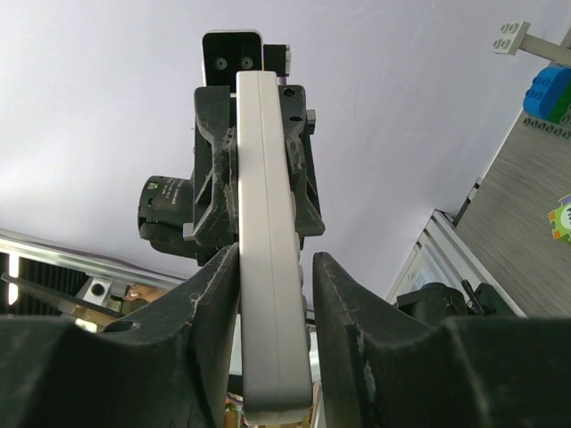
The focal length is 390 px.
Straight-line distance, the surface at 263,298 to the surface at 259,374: 2.2 centimeters.
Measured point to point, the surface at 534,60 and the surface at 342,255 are 45.9 centimeters apart.
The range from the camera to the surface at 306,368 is 10.3 centimeters.
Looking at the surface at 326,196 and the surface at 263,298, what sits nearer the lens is the surface at 263,298.
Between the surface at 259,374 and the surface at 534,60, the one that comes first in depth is the surface at 259,374.
